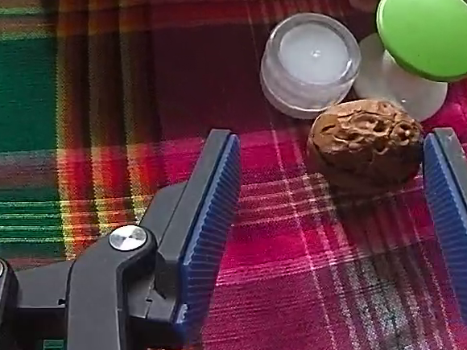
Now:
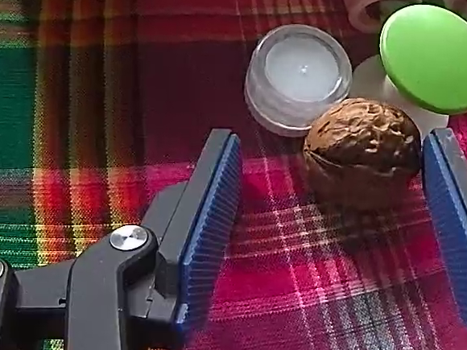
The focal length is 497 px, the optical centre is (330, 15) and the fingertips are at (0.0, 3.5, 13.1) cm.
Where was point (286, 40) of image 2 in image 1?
[297, 28]
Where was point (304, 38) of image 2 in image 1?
[314, 25]
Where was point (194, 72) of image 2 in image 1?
[206, 53]
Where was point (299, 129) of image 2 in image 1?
[311, 111]
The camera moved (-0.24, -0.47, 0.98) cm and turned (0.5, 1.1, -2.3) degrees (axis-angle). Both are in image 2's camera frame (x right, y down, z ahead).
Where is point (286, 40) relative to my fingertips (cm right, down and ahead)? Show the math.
Match in image 1: (297, 28)
Lens distortion: small
With the camera's turn undone = (297, 28) rotated by (-0.5, -1.1, 2.3) degrees = (287, 31)
Shift in y = 31 - 40 = -9 px, too small to triangulate
Depth: about 13.3 cm
Right of the camera = (x - centre x) * depth / focal length = (286 - 330) * 13.3 / 497 = -1.2 cm
Down from the camera = (y - centre y) * depth / focal length = (40 - 15) * 13.3 / 497 = 0.7 cm
From the fingertips = (right, down, depth) - fingertips = (-1.2, 0.7, 13.3) - (0.0, 3.5, 13.1) = (-1.2, -2.8, 0.2) cm
Between the fingers? no
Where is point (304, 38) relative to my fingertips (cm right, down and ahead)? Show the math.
Match in image 1: (314, 25)
Lens distortion: small
With the camera's turn undone = (314, 25) rotated by (-0.5, -1.1, 2.3) degrees = (304, 29)
Shift in y = 29 - 38 = -9 px, too small to triangulate
Depth: about 13.4 cm
Right of the camera = (x - centre x) * depth / focal length = (304 - 330) * 13.4 / 497 = -0.7 cm
Down from the camera = (y - centre y) * depth / focal length = (38 - 15) * 13.4 / 497 = 0.6 cm
From the fingertips = (right, down, depth) - fingertips = (-0.7, 0.6, 13.4) - (0.0, 3.5, 13.1) = (-0.7, -2.9, 0.3) cm
Between the fingers? no
